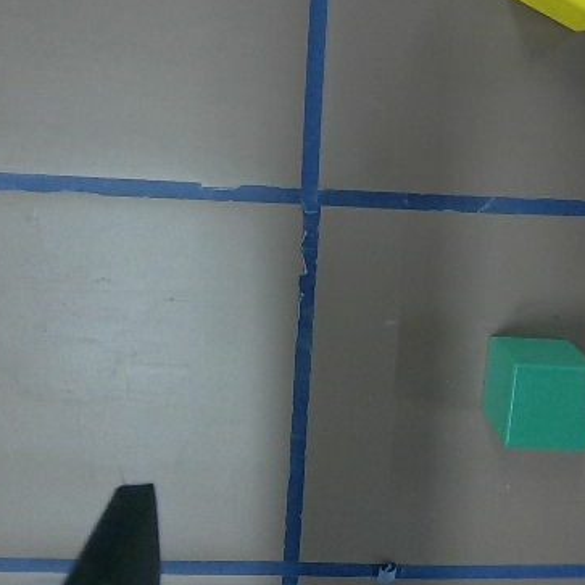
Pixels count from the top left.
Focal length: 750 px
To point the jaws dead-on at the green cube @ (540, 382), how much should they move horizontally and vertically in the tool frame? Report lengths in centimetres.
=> right by 10.5 centimetres, then down by 5.5 centimetres
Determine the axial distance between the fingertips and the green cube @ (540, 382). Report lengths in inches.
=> 9.6 inches
